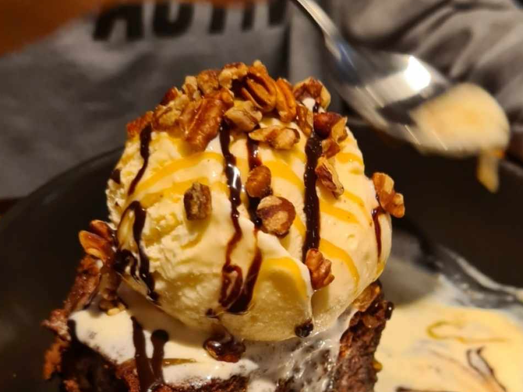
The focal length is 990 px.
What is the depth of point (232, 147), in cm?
23.8
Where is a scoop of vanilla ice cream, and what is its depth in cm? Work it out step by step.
Pixel: (251, 250)
Edges: (109, 210), (384, 261)
Apparent size = sqrt((384 - 109)^2 + (261 - 210)^2) = 280 px
Actual size: about 6.7 cm
Distance = focal length * actual size / apparent size = 990 * 6.7 / 280 = 23.7 cm
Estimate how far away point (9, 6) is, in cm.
29.5
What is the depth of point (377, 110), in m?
0.301
